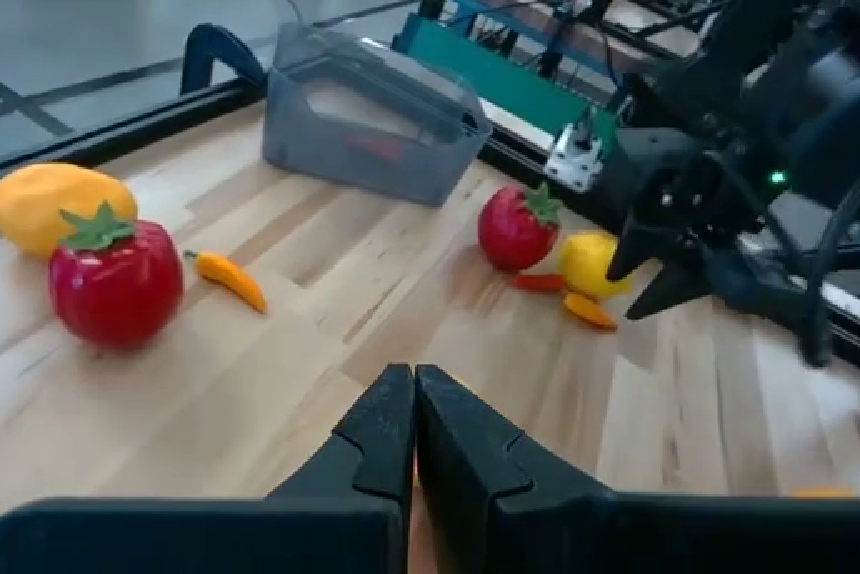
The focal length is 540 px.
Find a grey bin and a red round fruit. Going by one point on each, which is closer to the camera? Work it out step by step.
Grey bin: pixel (367, 107), depth ≈ 61.1 cm
Red round fruit: pixel (519, 227), depth ≈ 43.5 cm
Comparison: 43.5 < 61.1
Answer: red round fruit
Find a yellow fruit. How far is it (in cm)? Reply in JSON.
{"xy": [49, 187], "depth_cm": 29.1}
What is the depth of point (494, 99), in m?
1.487
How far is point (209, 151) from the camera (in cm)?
45.5
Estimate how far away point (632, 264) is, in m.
0.428
